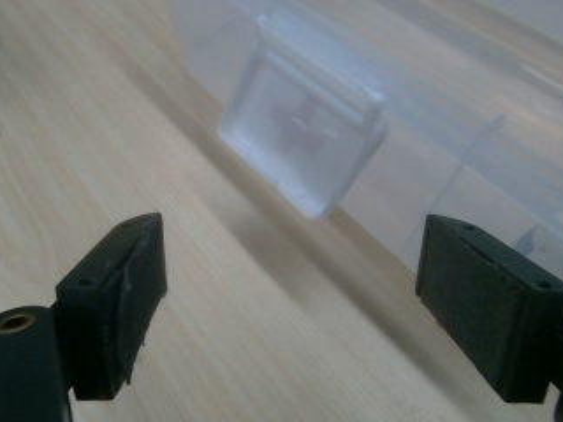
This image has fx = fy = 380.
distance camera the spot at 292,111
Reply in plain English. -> Close to 159 mm.
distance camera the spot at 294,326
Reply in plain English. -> Close to 188 mm.
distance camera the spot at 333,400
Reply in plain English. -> Close to 173 mm.
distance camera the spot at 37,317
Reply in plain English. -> Close to 62 mm.
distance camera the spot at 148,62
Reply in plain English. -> Close to 281 mm.
